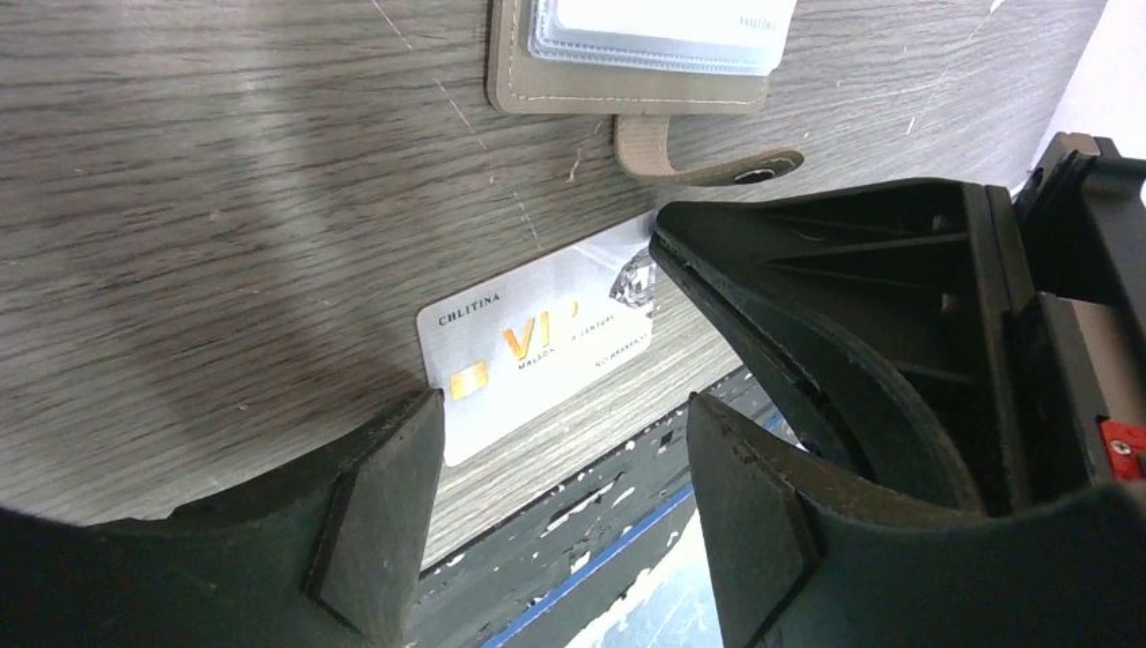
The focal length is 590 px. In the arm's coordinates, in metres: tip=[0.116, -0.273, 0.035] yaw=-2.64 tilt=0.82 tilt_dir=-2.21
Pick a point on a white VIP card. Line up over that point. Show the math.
White VIP card: at (531, 334)
Going straight down, the gripper lands at: (507, 360)
Offset right in the picture: about 0.008 m
Offset up in the picture: about 0.005 m
Picture right, in the arm's axes = (cos(yaw), sin(yaw)) = (cos(-2.64), sin(-2.64)) = (-0.877, -0.481)
Picture up, in the arm's axes = (-sin(yaw), cos(yaw)) = (0.481, -0.877)
Move = offset right * picture right + offset up * picture up = 0.008 * (-0.877, -0.481) + 0.005 * (0.481, -0.877) = (-0.005, -0.008) m
Goal = tip + move = (0.116, -0.273) + (-0.005, -0.008) = (0.111, -0.281) m
Length of the move = sqrt((-0.005)^2 + (-0.008)^2) = 0.009 m
Lined up already (within 0.02 m)? 0.009 < 0.02, so yes
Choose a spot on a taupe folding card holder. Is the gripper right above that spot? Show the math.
Taupe folding card holder: at (535, 87)
Going straight down, the gripper lands at: (507, 360)
Offset right in the picture: about 0.007 m
Offset up in the picture: about 0.071 m
Picture right, in the arm's axes = (cos(yaw), sin(yaw)) = (cos(-2.64), sin(-2.64)) = (-0.877, -0.481)
Picture up, in the arm's axes = (-sin(yaw), cos(yaw)) = (0.481, -0.877)
Move = offset right * picture right + offset up * picture up = 0.007 * (-0.877, -0.481) + 0.071 * (0.481, -0.877) = (0.028, -0.066) m
Goal = tip + move = (0.116, -0.273) + (0.028, -0.066) = (0.144, -0.339) m
Length of the move = sqrt(0.028^2 + (-0.066)^2) = 0.072 m
Lined up (within 0.02 m)? 0.072 >= 0.02, so no
